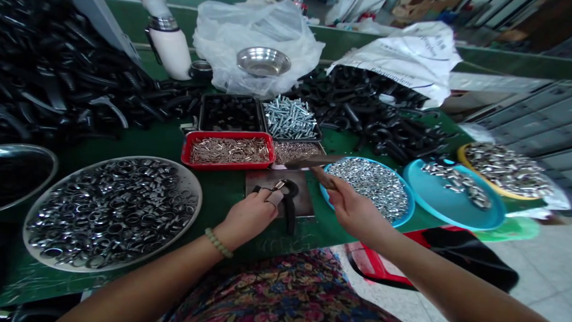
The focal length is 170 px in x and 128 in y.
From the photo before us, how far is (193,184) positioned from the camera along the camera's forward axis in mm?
349

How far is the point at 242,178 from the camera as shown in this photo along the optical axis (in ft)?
1.285

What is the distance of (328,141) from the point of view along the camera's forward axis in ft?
1.840

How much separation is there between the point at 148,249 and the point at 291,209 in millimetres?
271

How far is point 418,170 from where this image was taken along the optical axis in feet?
1.857

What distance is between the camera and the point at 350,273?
3.409ft

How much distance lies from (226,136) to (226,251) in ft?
1.052

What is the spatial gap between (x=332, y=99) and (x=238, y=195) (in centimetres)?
56.0

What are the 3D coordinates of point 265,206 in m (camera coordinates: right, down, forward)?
(-0.036, 0.105, 0.284)

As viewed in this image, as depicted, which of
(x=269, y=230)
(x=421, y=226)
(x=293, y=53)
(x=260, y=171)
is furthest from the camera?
(x=293, y=53)

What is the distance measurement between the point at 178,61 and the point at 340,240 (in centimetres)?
81.6

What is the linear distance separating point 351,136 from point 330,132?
2.98 inches

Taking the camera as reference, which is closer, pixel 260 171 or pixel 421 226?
pixel 260 171

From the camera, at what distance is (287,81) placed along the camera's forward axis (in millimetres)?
596

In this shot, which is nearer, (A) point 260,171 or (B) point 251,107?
(A) point 260,171

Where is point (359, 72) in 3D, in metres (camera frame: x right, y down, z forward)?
(0.317, -0.505, 0.790)

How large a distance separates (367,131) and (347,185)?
41.5 cm

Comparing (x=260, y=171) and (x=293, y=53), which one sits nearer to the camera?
(x=260, y=171)

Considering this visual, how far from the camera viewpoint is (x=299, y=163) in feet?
0.855

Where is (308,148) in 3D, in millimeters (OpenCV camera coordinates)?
(63, -45, 488)

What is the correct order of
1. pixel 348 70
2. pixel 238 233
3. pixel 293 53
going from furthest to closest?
pixel 348 70 → pixel 293 53 → pixel 238 233

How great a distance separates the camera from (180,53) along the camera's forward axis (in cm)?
51.2

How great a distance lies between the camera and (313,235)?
357 mm
